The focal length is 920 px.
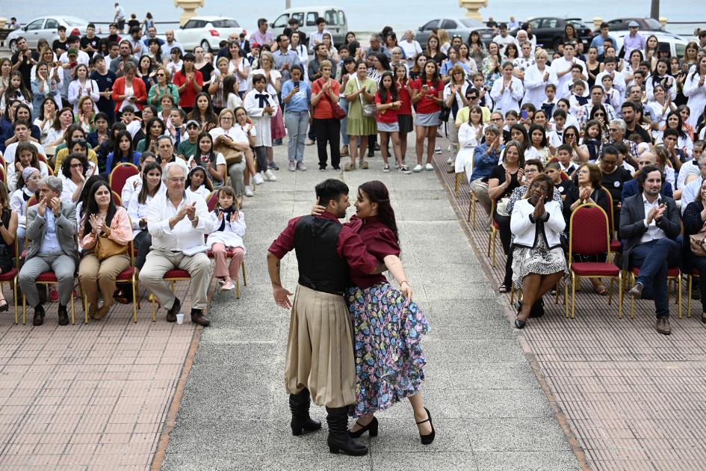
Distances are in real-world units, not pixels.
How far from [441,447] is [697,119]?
11.1 meters

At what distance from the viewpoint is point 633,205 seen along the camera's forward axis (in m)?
9.27

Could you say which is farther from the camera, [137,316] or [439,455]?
[137,316]

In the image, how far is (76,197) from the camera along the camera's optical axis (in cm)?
990

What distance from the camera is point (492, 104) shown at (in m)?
15.6

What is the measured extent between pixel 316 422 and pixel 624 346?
125 inches

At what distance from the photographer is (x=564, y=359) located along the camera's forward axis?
8055 mm

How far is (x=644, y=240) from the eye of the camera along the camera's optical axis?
9.18m

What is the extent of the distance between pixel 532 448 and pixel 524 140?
5635mm

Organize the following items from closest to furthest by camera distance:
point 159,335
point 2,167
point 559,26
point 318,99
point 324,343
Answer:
point 324,343
point 159,335
point 2,167
point 318,99
point 559,26

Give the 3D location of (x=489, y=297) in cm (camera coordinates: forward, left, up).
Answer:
(959, -142, -65)

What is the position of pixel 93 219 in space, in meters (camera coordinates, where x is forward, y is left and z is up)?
(8.84, 2.48, 0.15)

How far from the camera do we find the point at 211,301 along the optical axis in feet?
31.1

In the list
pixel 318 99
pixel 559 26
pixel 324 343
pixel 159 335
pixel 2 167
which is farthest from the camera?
pixel 559 26

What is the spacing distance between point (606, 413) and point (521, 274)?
2114mm

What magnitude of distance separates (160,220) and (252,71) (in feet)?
26.3

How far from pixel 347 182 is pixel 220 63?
349 centimetres

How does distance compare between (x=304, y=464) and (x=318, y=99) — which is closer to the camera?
(x=304, y=464)

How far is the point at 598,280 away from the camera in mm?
9820

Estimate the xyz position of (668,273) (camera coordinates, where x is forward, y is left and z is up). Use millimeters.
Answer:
(9023, -3076, -368)

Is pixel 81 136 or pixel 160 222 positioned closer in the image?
pixel 160 222

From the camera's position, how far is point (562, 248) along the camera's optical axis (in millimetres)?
9094

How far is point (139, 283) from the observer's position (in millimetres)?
9727
